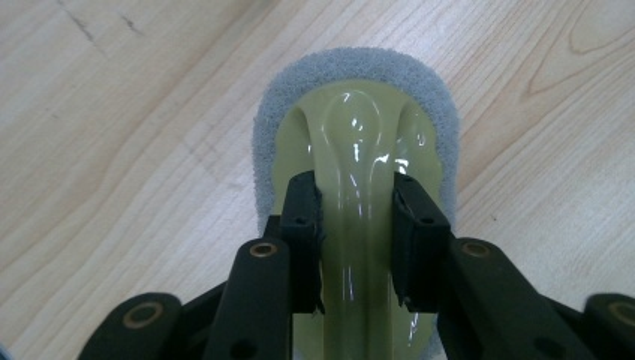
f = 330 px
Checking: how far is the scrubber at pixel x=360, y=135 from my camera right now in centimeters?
9.3 cm

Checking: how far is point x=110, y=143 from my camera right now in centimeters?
17.2 cm

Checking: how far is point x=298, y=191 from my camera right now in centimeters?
9.1 cm

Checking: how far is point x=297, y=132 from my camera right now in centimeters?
11.8 cm

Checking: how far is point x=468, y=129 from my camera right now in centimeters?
15.8 cm

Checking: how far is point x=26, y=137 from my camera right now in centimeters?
17.7 cm

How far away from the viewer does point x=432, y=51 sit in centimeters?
16.0 cm

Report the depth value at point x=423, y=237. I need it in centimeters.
7.6 cm

